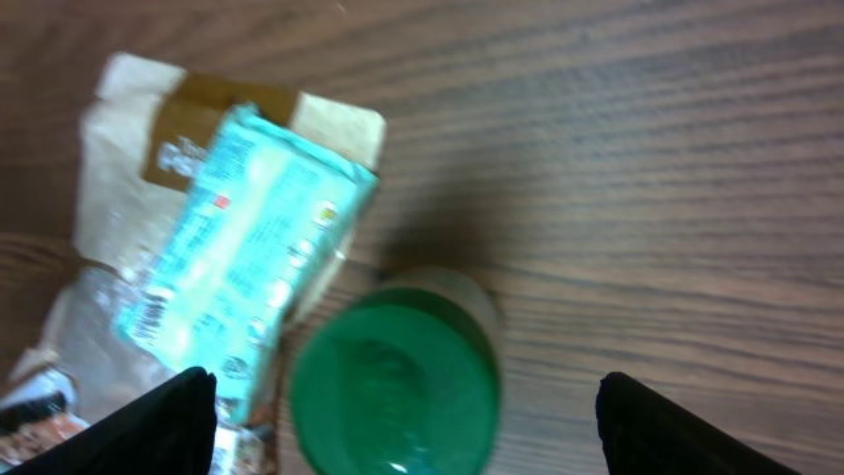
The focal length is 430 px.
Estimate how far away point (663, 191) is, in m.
0.185
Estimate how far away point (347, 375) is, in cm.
12.3
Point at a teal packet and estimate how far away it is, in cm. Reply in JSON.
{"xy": [280, 193], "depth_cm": 18.4}
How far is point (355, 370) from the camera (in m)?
0.122
